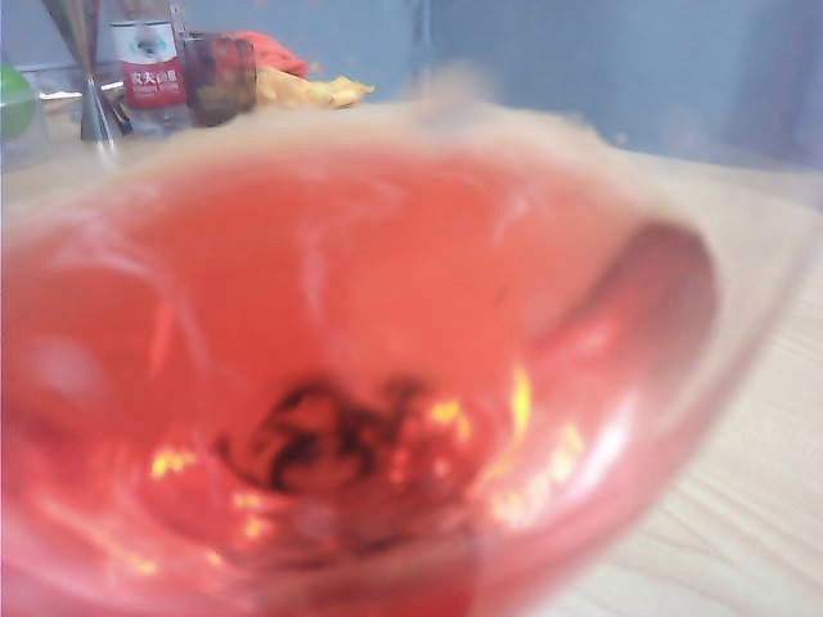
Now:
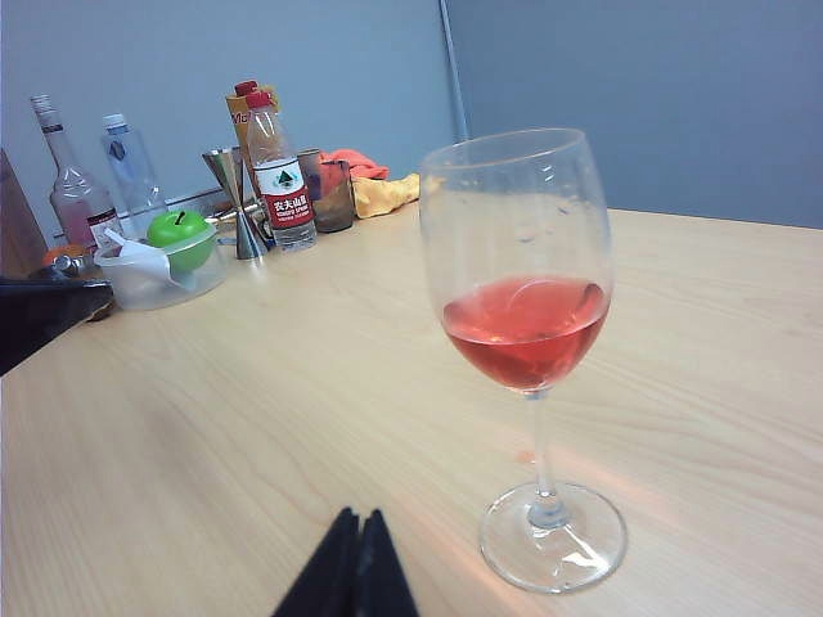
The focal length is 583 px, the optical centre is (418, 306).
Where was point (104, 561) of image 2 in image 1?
out of view
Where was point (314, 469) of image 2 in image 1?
out of view
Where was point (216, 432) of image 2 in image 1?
out of view
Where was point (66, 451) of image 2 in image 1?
out of view
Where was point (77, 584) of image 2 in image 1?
out of view
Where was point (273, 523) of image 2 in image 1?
out of view
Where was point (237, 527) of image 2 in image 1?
out of view
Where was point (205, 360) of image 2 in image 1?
out of view
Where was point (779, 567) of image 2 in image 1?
out of view
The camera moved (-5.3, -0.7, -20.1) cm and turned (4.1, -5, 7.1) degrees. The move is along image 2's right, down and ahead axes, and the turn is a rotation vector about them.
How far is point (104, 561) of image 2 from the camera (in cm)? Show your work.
Match in image 1: out of view, so can't triangulate
Depth by eye ≈ 35.2 cm
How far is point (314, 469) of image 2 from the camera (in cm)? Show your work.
Match in image 1: out of view, so can't triangulate
Depth by eye ≈ 40.8 cm
